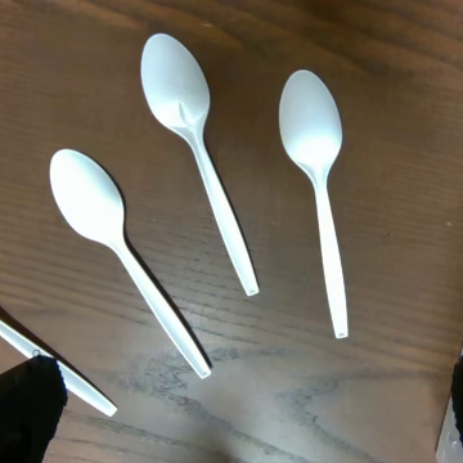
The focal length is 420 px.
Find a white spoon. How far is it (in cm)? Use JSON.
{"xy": [308, 109], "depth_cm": 25.2}
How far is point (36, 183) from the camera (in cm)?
25.8
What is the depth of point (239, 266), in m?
0.266
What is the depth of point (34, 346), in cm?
27.0
